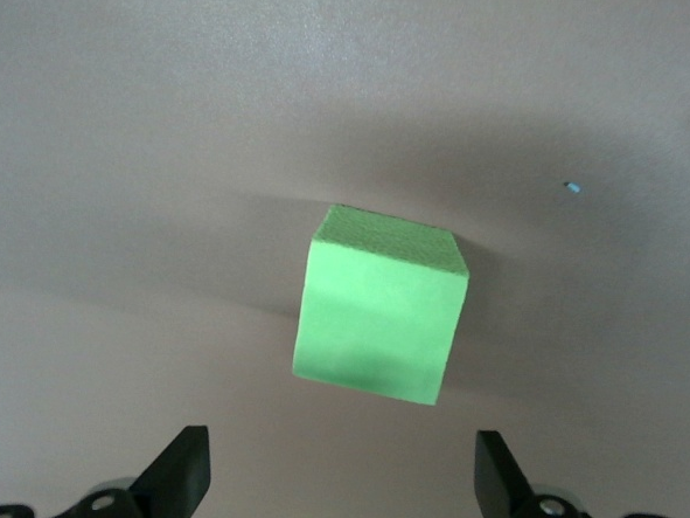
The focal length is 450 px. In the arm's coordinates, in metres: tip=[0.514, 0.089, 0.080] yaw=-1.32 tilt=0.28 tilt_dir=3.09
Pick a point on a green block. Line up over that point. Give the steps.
Green block: pixel (380, 309)
Spot straight below the gripper: (365, 339)
Error right in the picture ≈ 0.013 m
Error up in the picture ≈ 0.045 m
Picture right, in the arm's axes = (cos(yaw), sin(yaw)) = (cos(-1.32), sin(-1.32)) = (0.248, -0.969)
Picture up, in the arm's axes = (-sin(yaw), cos(yaw)) = (0.969, 0.248)
Move = error right × picture right + error up × picture up = 0.013 × (0.248, -0.969) + 0.045 × (0.969, 0.248) = (0.047, -0.001) m
New position = tip + move = (0.514, 0.089) + (0.047, -0.001) = (0.561, 0.088) m
Length of the move = √(0.047² + (-0.001)²) = 0.047 m
Lined up before the move (within 0.02 m)? 0.047 ≥ 0.02, so no
